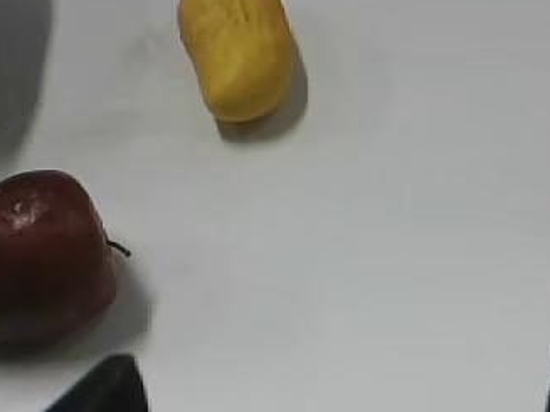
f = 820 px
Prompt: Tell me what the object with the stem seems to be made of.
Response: It looks like either real fruit or a glossy plastic imitation of one.

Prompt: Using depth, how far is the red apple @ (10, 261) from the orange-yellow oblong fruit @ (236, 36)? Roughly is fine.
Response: approx. 18 centimeters

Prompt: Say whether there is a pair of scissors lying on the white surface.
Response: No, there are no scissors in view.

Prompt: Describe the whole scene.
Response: A dark red apple with a short stem sits at the left on a plain white surface, and a yellow oblong fruit lies near the top. Part of a gray object shows in the upper-left corner, and a dark shape, probably part of the gripper, pokes in at the bottom left. The right side of the surface is mostly empty.

